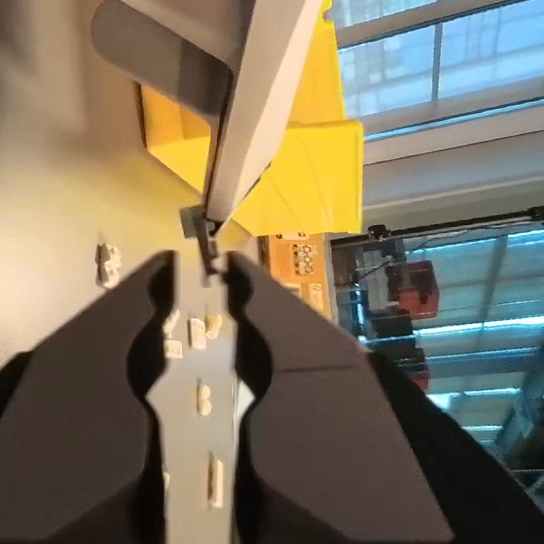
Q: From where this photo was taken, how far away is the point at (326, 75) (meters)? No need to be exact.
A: 0.52 meters
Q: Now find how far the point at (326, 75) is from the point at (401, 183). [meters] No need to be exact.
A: 3.36 meters
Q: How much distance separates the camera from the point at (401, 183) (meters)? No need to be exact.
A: 3.76 meters
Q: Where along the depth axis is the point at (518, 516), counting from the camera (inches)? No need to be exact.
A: 3 inches
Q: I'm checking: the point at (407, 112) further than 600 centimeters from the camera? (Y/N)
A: N
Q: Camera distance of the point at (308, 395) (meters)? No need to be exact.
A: 0.09 meters
